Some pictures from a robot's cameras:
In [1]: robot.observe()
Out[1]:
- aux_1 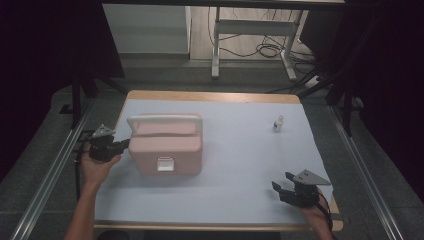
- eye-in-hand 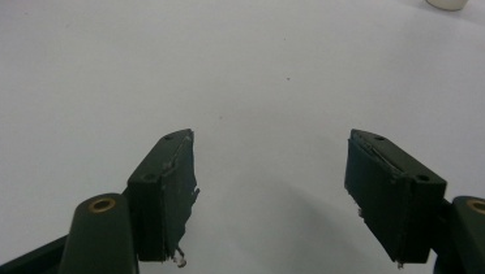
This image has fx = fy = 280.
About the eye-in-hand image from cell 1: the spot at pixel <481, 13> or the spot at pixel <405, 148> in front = The spot at pixel <405, 148>
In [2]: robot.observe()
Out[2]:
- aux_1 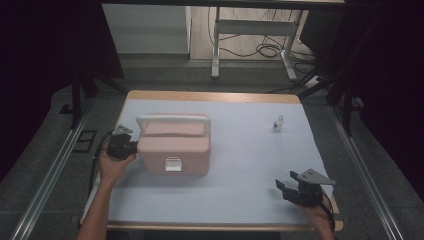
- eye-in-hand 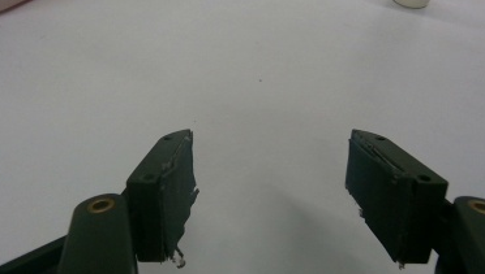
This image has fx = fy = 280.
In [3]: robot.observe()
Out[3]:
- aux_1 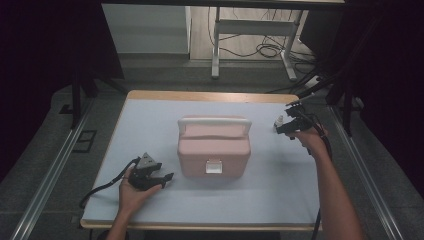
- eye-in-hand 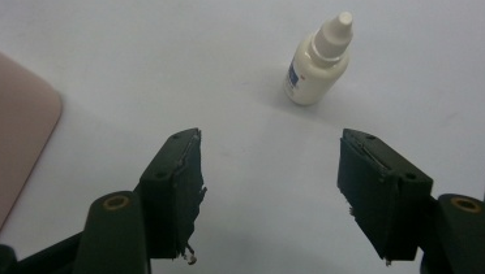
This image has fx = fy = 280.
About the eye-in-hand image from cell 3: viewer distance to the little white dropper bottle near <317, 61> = 15.5 cm
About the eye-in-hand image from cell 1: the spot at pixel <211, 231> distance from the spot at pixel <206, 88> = 8.3 cm
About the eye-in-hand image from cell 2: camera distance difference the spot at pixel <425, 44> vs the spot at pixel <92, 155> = 5.9 cm
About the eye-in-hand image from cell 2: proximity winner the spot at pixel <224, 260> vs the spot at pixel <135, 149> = The spot at pixel <224, 260>
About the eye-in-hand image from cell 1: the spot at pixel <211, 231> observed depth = 11.7 cm
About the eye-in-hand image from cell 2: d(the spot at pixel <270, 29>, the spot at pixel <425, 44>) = 11.5 cm
